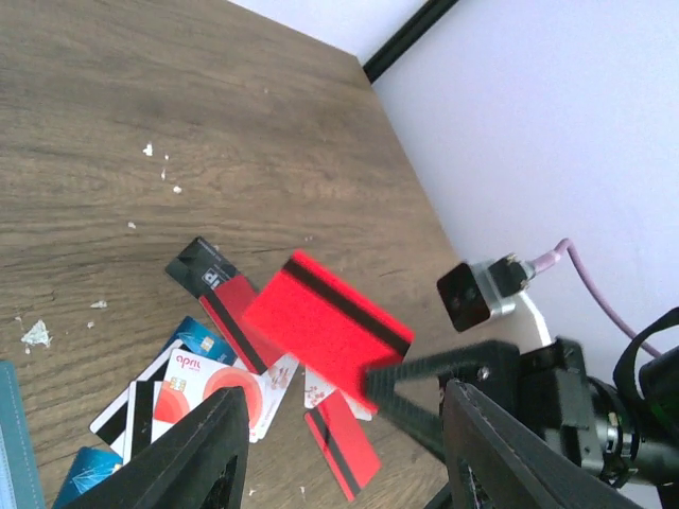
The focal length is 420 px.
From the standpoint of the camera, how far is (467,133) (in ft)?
2.485

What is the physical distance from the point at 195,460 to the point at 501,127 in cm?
76.2

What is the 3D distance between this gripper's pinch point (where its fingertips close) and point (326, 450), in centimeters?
31.1

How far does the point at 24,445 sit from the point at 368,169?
53.5 centimetres

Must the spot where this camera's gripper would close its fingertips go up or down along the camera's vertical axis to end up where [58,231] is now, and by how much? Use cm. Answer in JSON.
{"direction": "up", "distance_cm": 5.4}

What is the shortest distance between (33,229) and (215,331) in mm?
151

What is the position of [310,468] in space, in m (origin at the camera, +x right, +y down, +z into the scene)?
(-0.029, 0.180, 0.354)

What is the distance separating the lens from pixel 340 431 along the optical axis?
39.2 cm

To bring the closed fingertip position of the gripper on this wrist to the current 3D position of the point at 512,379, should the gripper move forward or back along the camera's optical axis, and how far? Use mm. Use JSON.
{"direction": "forward", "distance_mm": 126}

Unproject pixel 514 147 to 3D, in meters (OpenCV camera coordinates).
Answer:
(0.291, -0.189, 0.707)

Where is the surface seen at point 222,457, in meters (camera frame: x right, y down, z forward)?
(-0.023, 0.037, 0.077)

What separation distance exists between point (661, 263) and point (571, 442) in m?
0.536

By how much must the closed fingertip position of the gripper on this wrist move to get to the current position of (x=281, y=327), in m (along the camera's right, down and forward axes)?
(-0.033, 0.001, 0.121)

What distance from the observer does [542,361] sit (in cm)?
22.1

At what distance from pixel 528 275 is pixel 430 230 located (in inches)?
18.02

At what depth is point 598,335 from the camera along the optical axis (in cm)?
64.3

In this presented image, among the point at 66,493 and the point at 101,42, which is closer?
the point at 66,493

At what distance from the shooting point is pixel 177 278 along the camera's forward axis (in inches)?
13.74

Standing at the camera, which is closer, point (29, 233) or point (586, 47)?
point (29, 233)

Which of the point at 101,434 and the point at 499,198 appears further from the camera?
the point at 499,198

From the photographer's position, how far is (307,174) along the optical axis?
539 mm

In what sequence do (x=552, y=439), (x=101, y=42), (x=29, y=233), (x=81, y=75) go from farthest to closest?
(x=101, y=42) > (x=81, y=75) > (x=29, y=233) > (x=552, y=439)

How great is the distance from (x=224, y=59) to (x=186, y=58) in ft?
0.203

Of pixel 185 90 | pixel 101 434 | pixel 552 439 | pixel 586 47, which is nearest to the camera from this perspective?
pixel 552 439

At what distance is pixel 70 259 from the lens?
0.978 feet

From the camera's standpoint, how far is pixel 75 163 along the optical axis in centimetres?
33.2

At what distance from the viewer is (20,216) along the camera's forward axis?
0.944 feet
